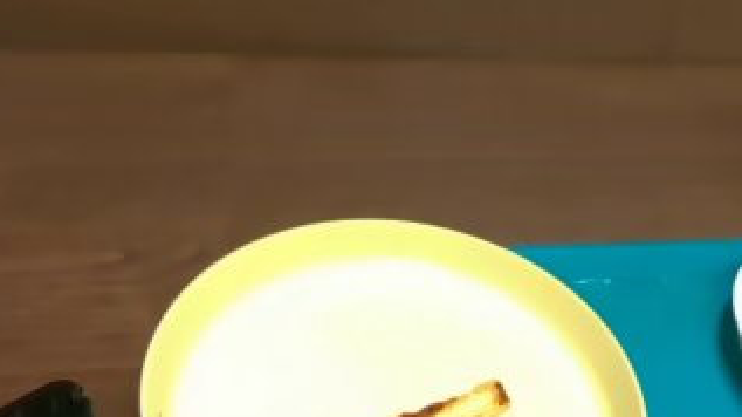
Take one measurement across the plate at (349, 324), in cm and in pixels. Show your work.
True span ≈ 18.2 cm
Edge pixels: (141, 395), (640, 395)
Span in the image = 640 − 141 = 499 px
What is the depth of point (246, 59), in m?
0.589
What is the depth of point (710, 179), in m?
0.492
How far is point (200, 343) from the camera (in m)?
0.289
